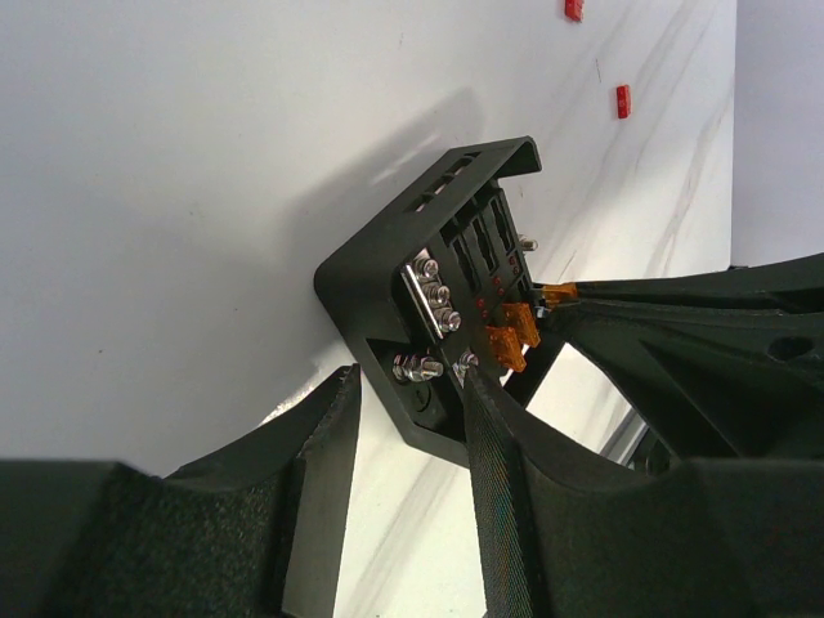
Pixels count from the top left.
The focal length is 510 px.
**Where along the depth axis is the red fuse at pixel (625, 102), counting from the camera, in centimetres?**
30.7 cm.

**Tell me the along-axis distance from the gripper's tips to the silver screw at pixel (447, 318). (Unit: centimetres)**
1.7 cm.

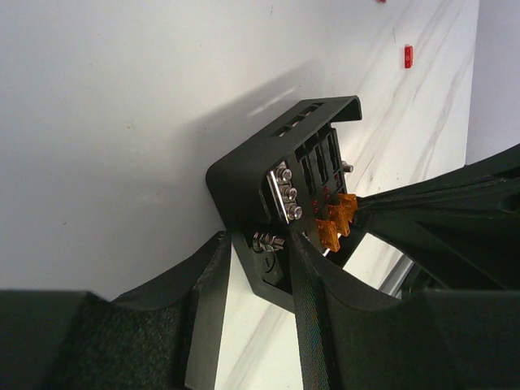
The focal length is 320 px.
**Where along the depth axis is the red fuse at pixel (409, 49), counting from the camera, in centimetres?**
28.5 cm.

